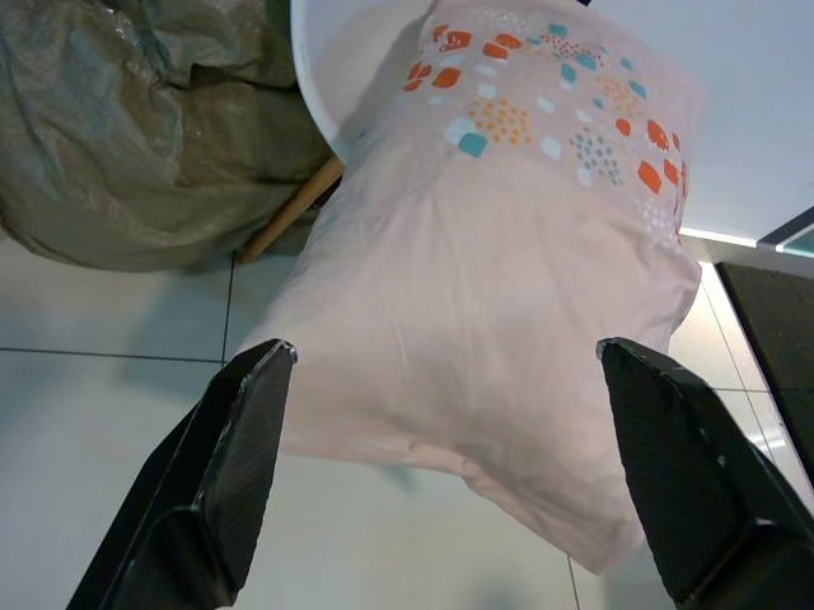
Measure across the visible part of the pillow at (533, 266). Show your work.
Physical span: about 32.9 cm
Edge pixels: (338, 190), (678, 323)
Span in the image = sqrt((678 - 338)^2 + (323 - 190)^2) = 365 px
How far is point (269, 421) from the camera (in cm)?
9.8
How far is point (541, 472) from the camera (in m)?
0.45
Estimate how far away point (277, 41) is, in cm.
60.4
